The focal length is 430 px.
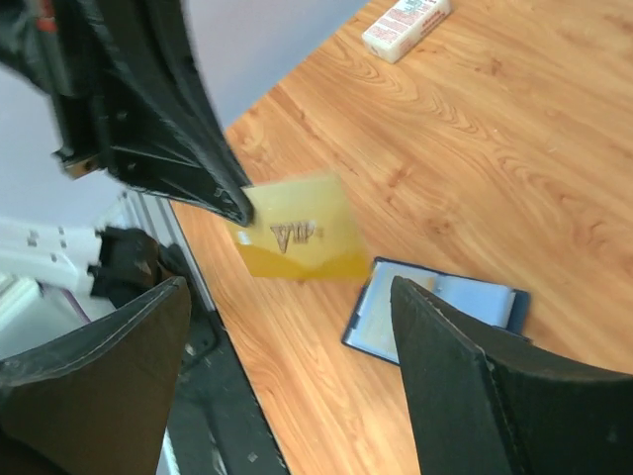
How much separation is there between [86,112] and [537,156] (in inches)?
16.73

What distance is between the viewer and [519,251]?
16.47 inches

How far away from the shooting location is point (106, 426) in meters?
0.080

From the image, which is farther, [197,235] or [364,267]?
[197,235]

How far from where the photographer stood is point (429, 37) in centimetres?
60.5

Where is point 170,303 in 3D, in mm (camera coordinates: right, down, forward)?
(-43, 19, 122)

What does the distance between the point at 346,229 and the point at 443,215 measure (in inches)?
12.25

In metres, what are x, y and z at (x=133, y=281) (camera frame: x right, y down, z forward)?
(-0.206, 0.049, 0.463)

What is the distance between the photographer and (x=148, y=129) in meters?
0.210

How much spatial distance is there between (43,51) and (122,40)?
3.8cm

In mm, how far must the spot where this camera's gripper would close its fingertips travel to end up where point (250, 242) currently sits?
78

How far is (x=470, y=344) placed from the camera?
86mm

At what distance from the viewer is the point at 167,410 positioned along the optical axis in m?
0.120

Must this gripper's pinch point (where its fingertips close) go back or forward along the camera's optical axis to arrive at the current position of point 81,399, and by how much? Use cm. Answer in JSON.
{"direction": "back", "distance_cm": 7.8}

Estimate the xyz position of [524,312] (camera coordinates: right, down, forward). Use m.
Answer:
(0.183, 0.066, 0.386)

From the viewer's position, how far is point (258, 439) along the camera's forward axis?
0.442 meters

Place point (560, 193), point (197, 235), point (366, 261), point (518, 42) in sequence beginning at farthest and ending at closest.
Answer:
point (197, 235)
point (518, 42)
point (560, 193)
point (366, 261)

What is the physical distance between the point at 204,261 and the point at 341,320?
239 mm

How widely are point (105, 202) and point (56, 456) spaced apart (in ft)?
2.601

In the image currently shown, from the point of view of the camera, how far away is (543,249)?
40.9 centimetres

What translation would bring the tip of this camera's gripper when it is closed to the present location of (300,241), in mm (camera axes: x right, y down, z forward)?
(8, -15, 54)

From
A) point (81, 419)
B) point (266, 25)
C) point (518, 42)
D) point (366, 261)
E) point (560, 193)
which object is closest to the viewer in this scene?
point (81, 419)

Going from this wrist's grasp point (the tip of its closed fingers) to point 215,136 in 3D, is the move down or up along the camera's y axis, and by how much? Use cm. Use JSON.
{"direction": "up", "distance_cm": 6.7}

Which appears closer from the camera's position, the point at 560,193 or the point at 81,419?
the point at 81,419

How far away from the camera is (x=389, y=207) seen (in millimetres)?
507

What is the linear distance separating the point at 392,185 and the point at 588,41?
10.49 inches

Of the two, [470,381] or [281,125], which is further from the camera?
[281,125]
